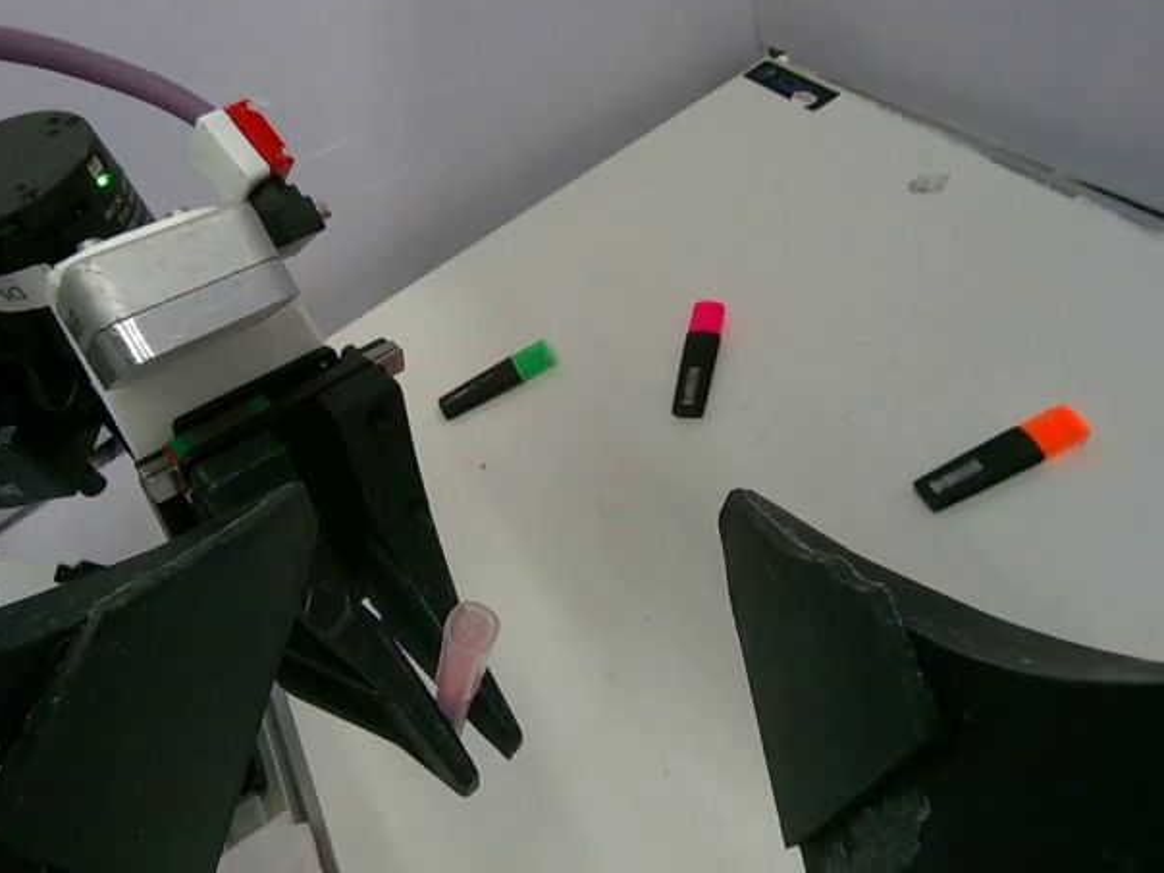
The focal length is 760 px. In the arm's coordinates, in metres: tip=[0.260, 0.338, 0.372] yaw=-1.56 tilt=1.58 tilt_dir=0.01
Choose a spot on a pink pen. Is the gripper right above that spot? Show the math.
Pink pen: pixel (473, 627)
Going straight down, the gripper lands at: (725, 848)
Error right in the image ≈ -0.030 m
Error up in the image ≈ 0.001 m
Image right, in the arm's axes = (cos(yaw), sin(yaw)) = (cos(-1.56), sin(-1.56)) = (0.011, -1.000)
Image up, in the arm's axes = (-sin(yaw), cos(yaw)) = (1.000, 0.011)
Move = error right * image right + error up * image up = -0.030 * (0.011, -1.000) + 0.001 * (1.000, 0.011) = (0.001, 0.030) m
Goal = tip + move = (0.260, 0.338) + (0.001, 0.030) = (0.261, 0.368) m
Distance to move = sqrt(0.001^2 + 0.030^2) = 0.030 m
Lined up (within 0.02 m)? 0.030 >= 0.02, so no
